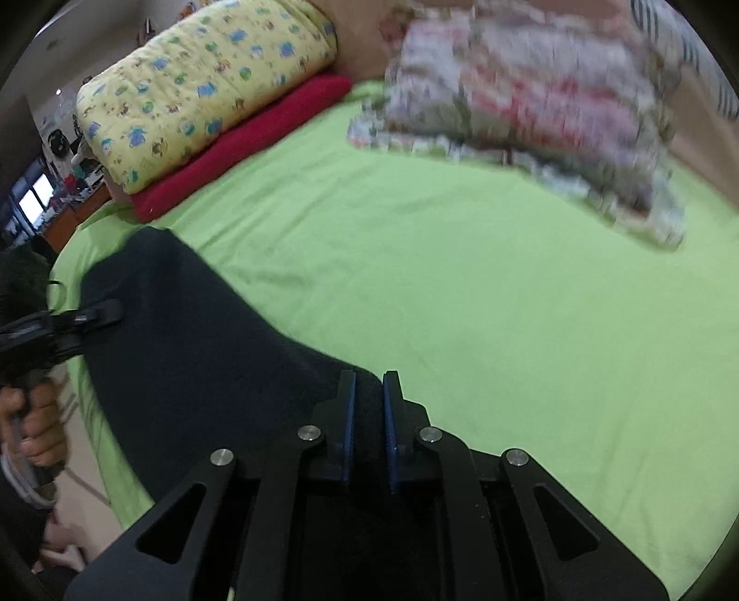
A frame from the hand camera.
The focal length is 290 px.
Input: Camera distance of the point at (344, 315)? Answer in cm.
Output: It's about 20.4 centimeters away.
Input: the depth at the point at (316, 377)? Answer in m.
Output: 0.153 meters, roughly.
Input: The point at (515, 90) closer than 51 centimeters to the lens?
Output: Yes
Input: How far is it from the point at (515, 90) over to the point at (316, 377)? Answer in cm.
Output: Roughly 33.8 centimeters in a straight line.
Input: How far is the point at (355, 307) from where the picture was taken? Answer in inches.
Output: The depth is 8.1 inches.
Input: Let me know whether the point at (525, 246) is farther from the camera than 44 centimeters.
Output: No
